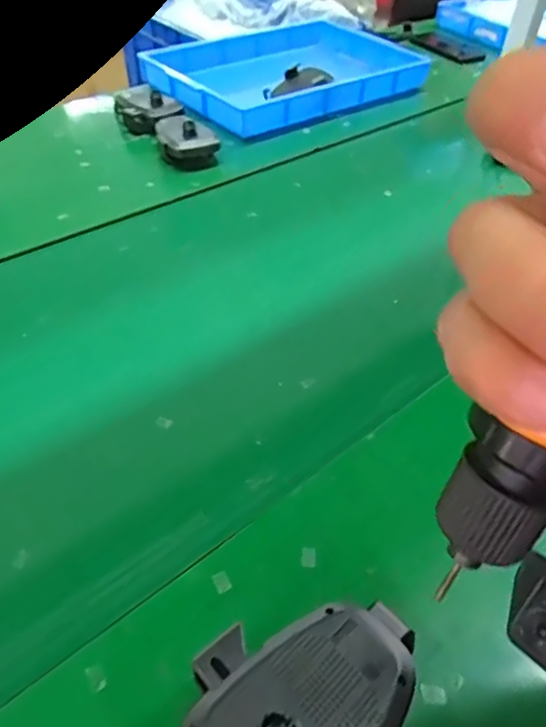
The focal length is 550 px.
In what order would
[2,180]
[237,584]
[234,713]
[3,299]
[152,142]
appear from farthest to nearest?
[152,142] > [2,180] > [3,299] > [237,584] > [234,713]

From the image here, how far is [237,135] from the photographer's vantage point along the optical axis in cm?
77.2

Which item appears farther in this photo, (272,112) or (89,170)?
(272,112)

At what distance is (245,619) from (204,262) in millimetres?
408

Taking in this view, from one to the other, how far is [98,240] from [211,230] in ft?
0.424

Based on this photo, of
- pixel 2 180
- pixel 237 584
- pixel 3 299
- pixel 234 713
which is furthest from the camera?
pixel 2 180

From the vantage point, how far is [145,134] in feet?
2.525

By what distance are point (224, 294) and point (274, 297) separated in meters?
0.057

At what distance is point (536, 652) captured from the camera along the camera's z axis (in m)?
0.159

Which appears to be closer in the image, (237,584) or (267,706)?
(267,706)

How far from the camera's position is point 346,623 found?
0.253m

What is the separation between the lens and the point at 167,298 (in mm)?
625

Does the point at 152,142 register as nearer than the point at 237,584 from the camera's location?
No

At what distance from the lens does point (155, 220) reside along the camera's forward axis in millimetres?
635

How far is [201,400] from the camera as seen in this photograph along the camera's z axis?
64.8cm

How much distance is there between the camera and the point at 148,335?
632mm

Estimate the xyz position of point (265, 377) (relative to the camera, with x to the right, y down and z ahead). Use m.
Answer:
(-0.009, 0.016, 0.645)

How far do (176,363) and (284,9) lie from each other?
3.583 feet

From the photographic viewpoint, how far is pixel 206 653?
0.243m

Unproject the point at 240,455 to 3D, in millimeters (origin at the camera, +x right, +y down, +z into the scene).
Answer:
(-39, 109, 655)

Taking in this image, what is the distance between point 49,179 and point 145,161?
4.97 inches

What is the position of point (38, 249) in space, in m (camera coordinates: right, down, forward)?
(-0.244, -0.119, 0.573)

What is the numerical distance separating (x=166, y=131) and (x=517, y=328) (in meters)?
0.688
